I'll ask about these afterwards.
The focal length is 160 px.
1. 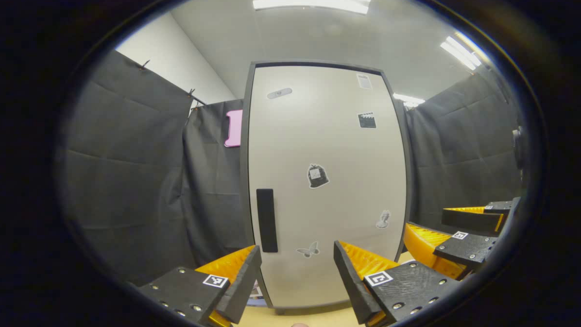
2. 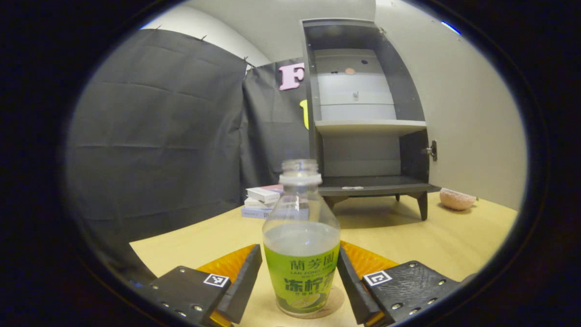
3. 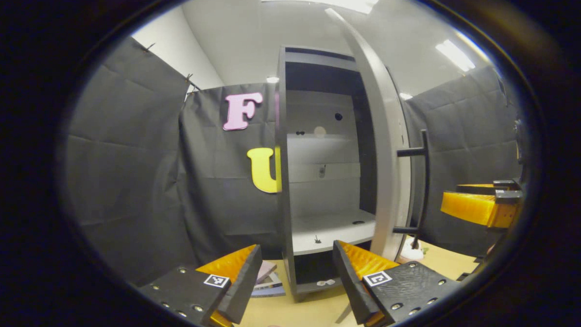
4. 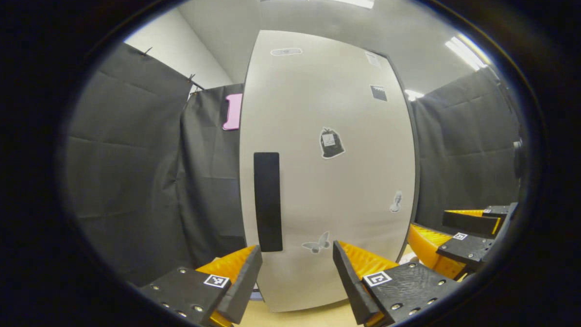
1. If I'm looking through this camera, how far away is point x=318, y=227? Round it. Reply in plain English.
It's 7 in away.
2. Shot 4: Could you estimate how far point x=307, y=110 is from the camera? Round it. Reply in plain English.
Its depth is about 7 in.
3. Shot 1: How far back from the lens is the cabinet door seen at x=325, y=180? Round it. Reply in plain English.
Around 13 in.
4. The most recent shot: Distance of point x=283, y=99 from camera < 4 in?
No
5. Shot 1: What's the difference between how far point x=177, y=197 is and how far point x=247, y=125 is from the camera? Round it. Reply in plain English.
Roughly 22 in farther from the camera.
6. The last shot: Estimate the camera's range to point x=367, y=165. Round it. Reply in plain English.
Depth: 7 in.
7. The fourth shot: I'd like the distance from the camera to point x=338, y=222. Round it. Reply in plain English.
I'd estimate 7 in.
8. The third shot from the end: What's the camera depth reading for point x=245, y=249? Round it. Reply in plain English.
5 in or so.
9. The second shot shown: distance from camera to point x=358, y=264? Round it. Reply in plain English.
That's 3 in.
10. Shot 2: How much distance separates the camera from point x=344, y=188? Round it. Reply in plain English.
Close to 11 in.
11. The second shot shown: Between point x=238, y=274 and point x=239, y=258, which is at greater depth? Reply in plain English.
It's point x=239, y=258.
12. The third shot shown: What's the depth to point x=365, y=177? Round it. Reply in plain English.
Its depth is about 26 in.
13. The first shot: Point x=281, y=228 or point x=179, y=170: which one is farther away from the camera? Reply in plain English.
Point x=179, y=170 sits farther back.
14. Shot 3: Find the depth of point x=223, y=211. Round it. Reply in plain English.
31 in, roughly.
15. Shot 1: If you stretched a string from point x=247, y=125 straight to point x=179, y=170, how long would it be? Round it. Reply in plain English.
Approximately 39 in.
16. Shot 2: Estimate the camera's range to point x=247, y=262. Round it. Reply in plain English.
Its depth is about 4 in.
